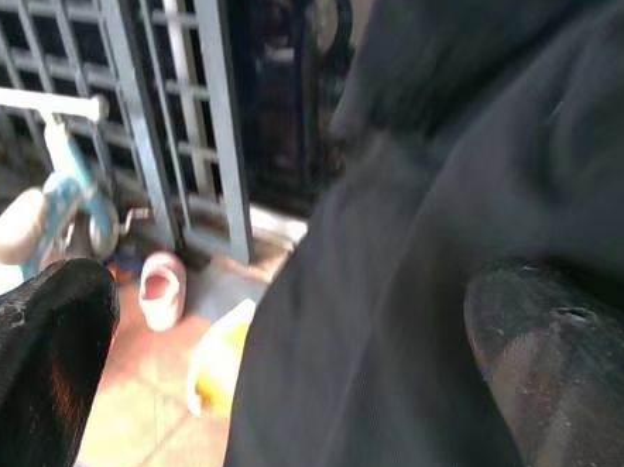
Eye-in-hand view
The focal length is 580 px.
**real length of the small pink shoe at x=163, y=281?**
0.160 meters

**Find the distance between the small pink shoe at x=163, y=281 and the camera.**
1.176 meters

